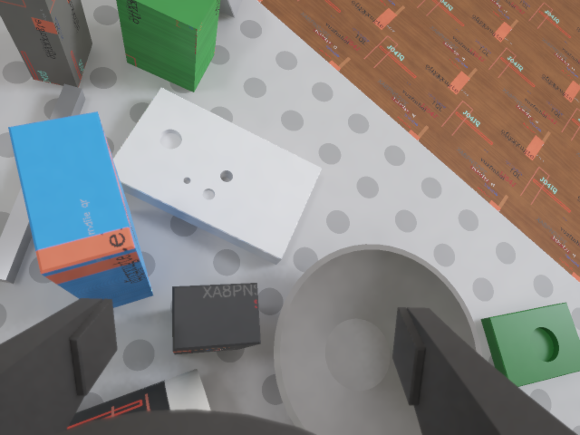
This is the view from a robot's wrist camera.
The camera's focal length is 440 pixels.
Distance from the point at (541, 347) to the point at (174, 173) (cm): 25.2 centimetres
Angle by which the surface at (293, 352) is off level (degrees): 46 degrees
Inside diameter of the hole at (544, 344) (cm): 2.1 centimetres
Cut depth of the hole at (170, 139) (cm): 0.5 centimetres
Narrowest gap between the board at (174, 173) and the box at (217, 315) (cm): 3.1 centimetres
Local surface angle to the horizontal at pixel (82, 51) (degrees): 90 degrees
